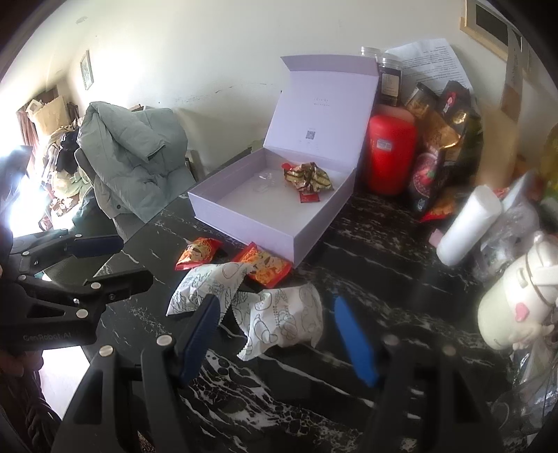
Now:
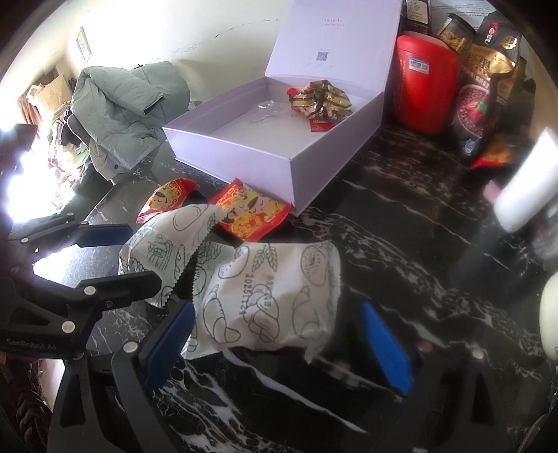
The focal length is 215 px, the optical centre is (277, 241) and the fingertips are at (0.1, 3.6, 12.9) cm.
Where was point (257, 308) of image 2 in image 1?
[284, 321]
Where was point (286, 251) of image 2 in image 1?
[290, 291]
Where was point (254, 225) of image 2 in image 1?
[270, 275]
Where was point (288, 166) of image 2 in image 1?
[292, 241]
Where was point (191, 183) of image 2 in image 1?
[218, 243]
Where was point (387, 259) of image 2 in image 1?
[352, 293]
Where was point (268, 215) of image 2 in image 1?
[277, 269]
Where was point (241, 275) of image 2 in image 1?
[270, 307]
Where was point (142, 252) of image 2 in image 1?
[204, 291]
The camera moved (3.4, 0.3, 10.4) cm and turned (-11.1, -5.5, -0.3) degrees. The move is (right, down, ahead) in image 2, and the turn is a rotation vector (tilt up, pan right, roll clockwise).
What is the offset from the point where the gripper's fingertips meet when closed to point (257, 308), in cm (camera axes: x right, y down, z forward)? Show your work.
Same point in image 1: (284, 321)
Lens distortion: small
With the camera's turn undone = (284, 321) rotated by (11.1, 5.5, 0.3) degrees = (304, 277)
Shift in x = 304 − 257 = 47 px
Pixels from centre = 304 − 277 = 27 px
Depth = (focal length × move right − pixels from centre × move ahead) ÷ shift = (215 × 3.4 − 27 × 10.4) ÷ 47 = (731 − 280.8) ÷ 47 = 450.2 ÷ 47 = 9.6 cm
Right of the camera = (x − centre x) × depth ÷ focal length = (257 − 277) × 9.6 ÷ 215 = -0.9 cm
Down from the camera = (y − centre y) × depth ÷ focal length = (308 − 241) × 9.6 ÷ 215 = 3.0 cm
From the fingertips = (right, down, depth) − fingertips = (-0.9, 3.0, 9.6) − (0.1, 3.6, 12.9) = (-1.0, -0.6, -3.3) cm
Between the fingers? maybe
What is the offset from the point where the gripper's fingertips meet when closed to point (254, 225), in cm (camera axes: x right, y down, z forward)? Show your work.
Same point in image 1: (270, 275)
Lens distortion: small
With the camera's turn undone = (270, 275) rotated by (11.1, 5.5, 0.3) degrees = (291, 233)
Shift in x = 291 − 254 = 37 px
Pixels from centre = 291 − 277 = 14 px
Depth = (focal length × move right − pixels from centre × move ahead) ÷ shift = (215 × 3.4 − 14 × 10.4) ÷ 37 = (731 − 145.6) ÷ 37 = 585.4 ÷ 37 = 15.8 cm
Right of the camera = (x − centre x) × depth ÷ focal length = (254 − 277) × 15.8 ÷ 215 = -1.7 cm
Down from the camera = (y − centre y) × depth ÷ focal length = (225 − 241) × 15.8 ÷ 215 = -1.2 cm
From the fingertips = (right, down, depth) − fingertips = (-1.7, -1.2, 15.8) − (0.1, 3.6, 12.9) = (-1.8, -4.8, 2.9) cm
Between the fingers? no
